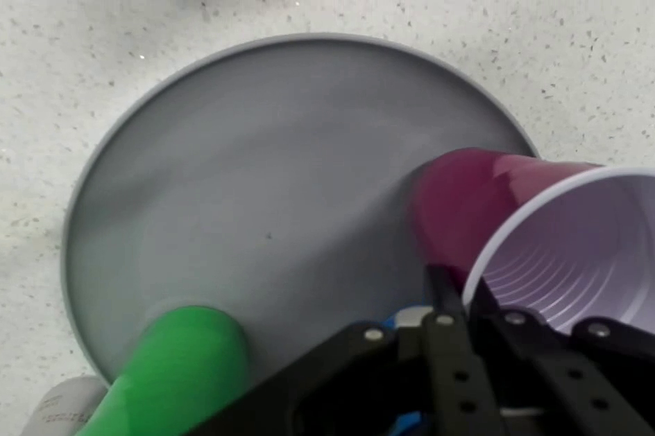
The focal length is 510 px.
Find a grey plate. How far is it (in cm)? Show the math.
Pixel: (239, 210)
Edge pixels: (66, 301), (486, 94)
Size in pixels = √((486 - 66)² + (301 - 94)²) = 468 px
Actual size ≈ 23.7 cm
Distance from the camera = focal length × actual size / size in pixels = 510 × 23.7 / 468 = 25.8 cm
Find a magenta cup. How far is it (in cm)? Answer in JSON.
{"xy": [591, 240], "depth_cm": 21.5}
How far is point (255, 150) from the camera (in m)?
0.25
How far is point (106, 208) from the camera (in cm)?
24.6
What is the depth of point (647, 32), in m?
0.25
